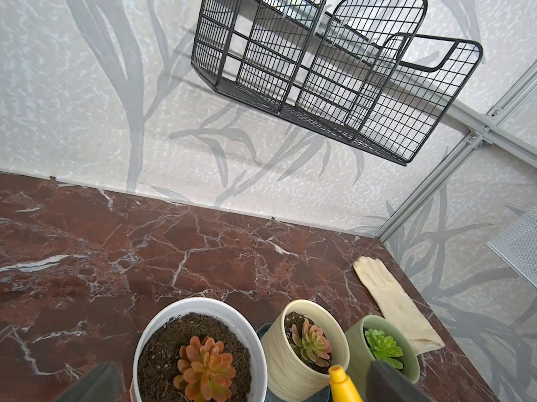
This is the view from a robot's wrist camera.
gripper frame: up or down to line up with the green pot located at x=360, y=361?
down
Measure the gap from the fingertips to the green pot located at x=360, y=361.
0.363 m
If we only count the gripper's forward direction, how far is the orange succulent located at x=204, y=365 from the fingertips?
0.106 m
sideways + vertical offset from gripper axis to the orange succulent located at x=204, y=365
0.035 m left; 0.136 m down
